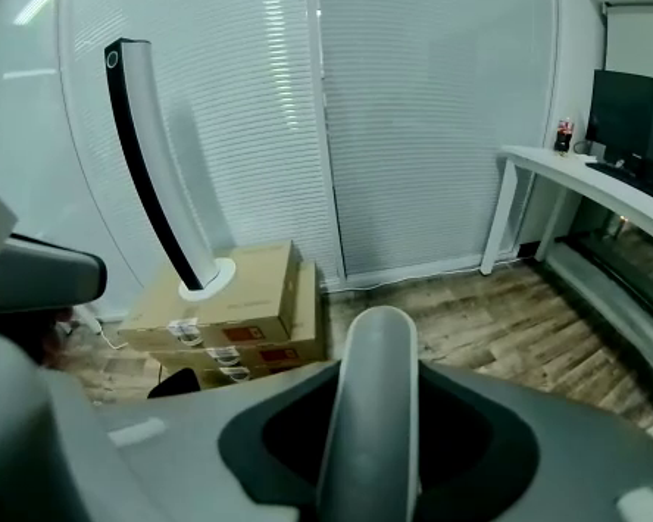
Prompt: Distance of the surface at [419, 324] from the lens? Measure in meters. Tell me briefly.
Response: In camera coordinates, the surface at [419, 324] has a depth of 0.981 m.

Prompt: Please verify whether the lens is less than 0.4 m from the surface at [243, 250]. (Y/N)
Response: N

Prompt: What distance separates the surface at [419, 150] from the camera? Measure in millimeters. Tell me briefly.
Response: The surface at [419, 150] sits 840 mm from the camera.

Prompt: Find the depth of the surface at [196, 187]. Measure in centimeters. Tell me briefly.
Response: The surface at [196, 187] has a depth from the camera of 91.3 cm.

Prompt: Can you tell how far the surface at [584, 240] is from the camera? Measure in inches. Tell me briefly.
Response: Looking through the camera, the surface at [584, 240] is about 41.4 in away.

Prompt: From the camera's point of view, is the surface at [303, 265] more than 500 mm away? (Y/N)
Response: Y

